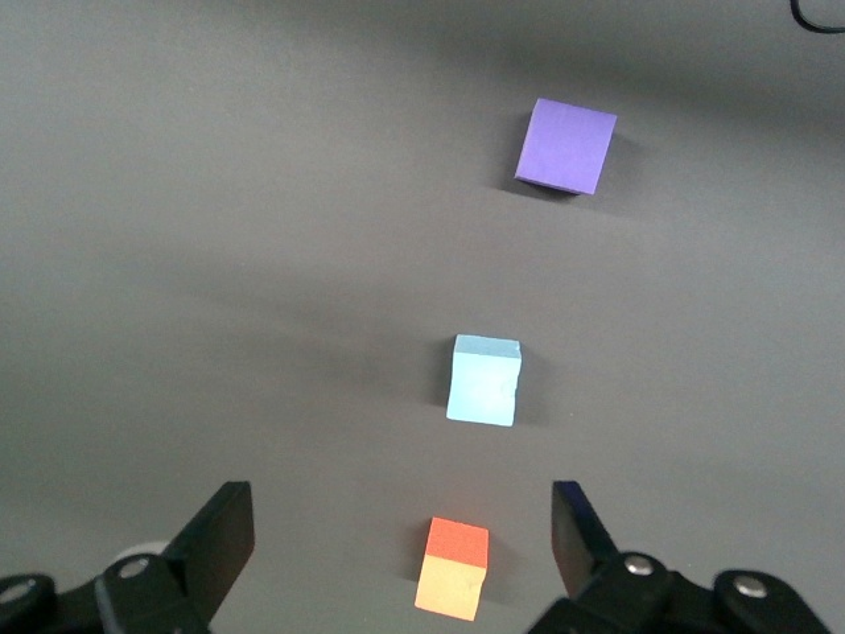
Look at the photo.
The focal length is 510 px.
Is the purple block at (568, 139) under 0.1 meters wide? Yes
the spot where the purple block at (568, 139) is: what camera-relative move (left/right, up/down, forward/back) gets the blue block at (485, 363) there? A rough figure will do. Right by 0.06 meters, up by 0.18 meters, back by 0.05 meters
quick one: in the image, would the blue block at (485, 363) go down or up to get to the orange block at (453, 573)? Down
